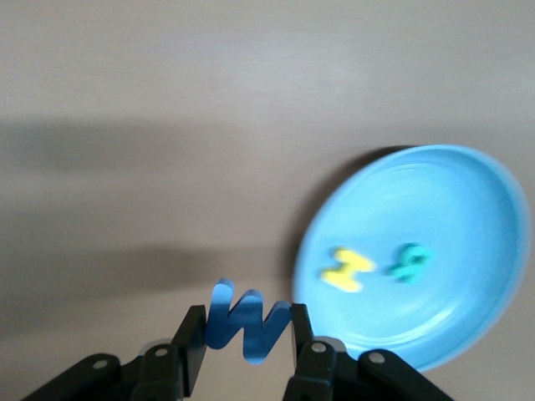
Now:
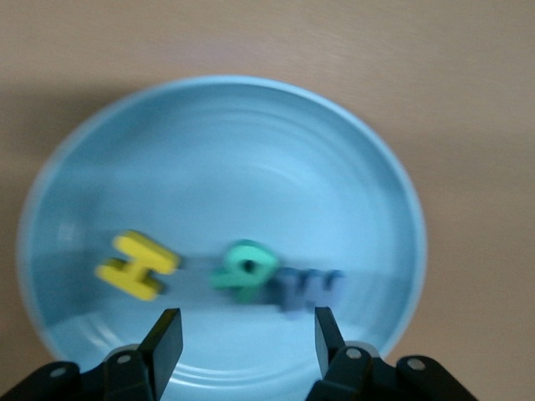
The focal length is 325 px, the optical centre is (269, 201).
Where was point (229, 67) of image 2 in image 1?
[404, 136]
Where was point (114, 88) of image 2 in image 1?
[339, 156]
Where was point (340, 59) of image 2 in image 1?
[465, 125]
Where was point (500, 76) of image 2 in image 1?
out of view
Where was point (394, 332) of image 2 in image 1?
[506, 291]
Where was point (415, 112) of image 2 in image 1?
[505, 150]
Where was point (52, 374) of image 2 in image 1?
on the gripper
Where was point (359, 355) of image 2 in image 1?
on the gripper
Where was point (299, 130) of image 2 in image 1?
[449, 171]
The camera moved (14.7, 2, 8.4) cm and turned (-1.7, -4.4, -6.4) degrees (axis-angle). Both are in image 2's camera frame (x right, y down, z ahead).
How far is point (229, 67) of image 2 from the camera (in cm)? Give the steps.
Same point in image 1: (404, 136)
Lens distortion: small
Corrected for the turn = (404, 136) rotated by (1.7, 4.4, 6.4) degrees = (443, 141)
Shift in x = 443 - 229 = 214 px
Pixels from centre = 443 - 269 = 174 px
Depth = (focal length * move right - pixels from centre * move ahead) / shift = (325 * 14.7 - 174 * 8.4) / 214 = (4777.5 - 1461.6) / 214 = 3315.9 / 214 = 15.5 cm
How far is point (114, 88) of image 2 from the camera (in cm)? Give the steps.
Same point in image 1: (339, 156)
Lens distortion: small
Corrected for the turn = (339, 156) rotated by (1.7, 4.4, 6.4) degrees = (371, 155)
Shift in x = 371 - 114 = 257 px
Pixels from centre = 371 - 269 = 102 px
Depth = (focal length * move right - pixels from centre * move ahead) / shift = (325 * 14.7 - 102 * 8.4) / 257 = (4777.5 - 856.8) / 257 = 3920.7 / 257 = 15.3 cm
